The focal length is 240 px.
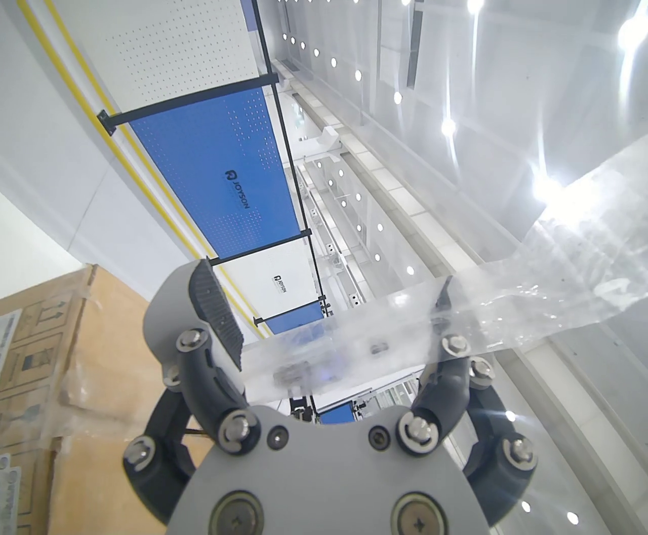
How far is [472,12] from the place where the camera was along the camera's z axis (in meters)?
3.444

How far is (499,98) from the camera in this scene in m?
3.723

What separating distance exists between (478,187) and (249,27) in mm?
4763

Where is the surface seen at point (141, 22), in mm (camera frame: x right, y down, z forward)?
(-1061, -1381, 1204)

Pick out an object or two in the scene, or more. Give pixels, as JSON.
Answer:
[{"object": "box", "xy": [45, 354]}, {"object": "tape", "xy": [556, 283]}]

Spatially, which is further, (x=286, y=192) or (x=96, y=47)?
(x=286, y=192)

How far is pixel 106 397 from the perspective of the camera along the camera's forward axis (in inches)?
6.29

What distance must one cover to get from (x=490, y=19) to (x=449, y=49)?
84.5 centimetres

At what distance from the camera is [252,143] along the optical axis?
1.892 m

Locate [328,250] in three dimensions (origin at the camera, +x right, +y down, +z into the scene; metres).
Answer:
(-0.032, -0.583, 7.854)

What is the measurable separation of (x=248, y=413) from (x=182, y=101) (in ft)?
7.010

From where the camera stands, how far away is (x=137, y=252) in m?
1.459

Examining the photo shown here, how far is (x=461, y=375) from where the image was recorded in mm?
72

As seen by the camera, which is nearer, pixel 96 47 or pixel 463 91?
pixel 96 47

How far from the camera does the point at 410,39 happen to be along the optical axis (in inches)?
174.96

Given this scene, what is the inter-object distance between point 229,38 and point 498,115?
4.387 m

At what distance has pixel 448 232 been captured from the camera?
5.626m

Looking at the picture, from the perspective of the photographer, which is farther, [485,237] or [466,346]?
[485,237]
